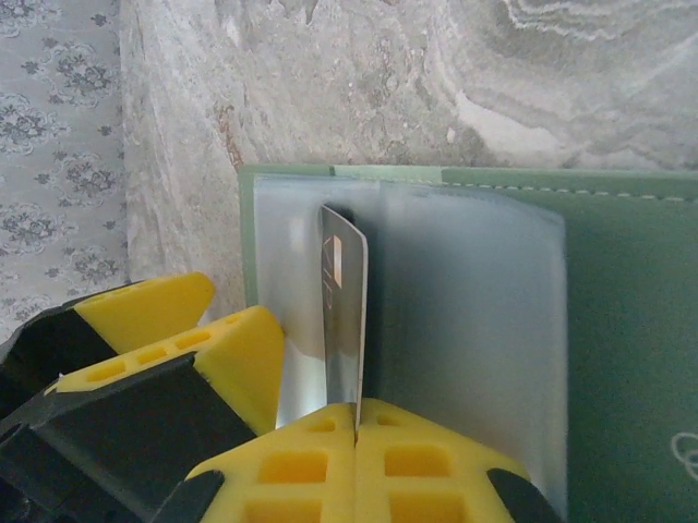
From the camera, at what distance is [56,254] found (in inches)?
20.27

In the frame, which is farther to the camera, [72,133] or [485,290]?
[72,133]

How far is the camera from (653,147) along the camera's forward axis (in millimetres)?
60

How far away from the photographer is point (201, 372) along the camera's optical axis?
0.111 meters

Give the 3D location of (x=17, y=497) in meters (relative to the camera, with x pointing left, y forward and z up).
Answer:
(0.090, 0.114, -0.064)

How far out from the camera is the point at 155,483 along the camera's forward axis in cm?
10.5

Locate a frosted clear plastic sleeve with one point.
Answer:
[469, 327]

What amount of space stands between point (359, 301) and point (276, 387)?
5.2 centimetres

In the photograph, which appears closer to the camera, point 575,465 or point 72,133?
point 575,465

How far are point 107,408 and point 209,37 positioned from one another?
0.182 metres

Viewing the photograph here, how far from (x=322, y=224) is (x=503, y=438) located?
74mm

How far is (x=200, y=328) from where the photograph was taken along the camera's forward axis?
0.133 m

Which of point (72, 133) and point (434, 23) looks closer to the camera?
point (434, 23)

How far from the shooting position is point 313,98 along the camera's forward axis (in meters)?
0.135

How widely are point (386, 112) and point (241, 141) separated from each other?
9.9 centimetres

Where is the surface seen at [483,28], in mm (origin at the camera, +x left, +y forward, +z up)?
(-26, 81, 45)

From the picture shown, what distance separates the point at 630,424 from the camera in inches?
2.60

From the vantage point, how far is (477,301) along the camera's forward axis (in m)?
0.084

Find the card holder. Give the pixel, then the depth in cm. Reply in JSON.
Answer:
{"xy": [633, 327], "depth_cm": 6.5}
